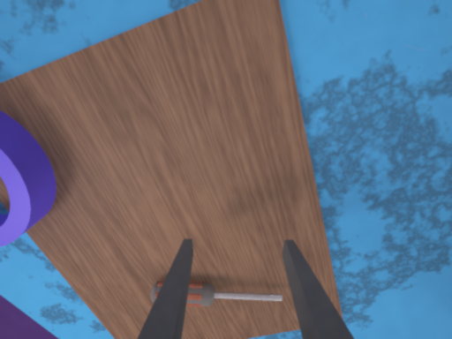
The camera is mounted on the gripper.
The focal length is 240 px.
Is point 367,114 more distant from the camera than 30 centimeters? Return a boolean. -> False
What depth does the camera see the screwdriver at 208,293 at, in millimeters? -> 194 millimeters.
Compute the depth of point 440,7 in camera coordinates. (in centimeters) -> 12 centimeters.
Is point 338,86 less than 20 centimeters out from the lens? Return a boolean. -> True
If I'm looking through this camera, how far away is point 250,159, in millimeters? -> 159 millimeters.
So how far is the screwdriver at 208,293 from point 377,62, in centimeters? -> 20 centimeters.
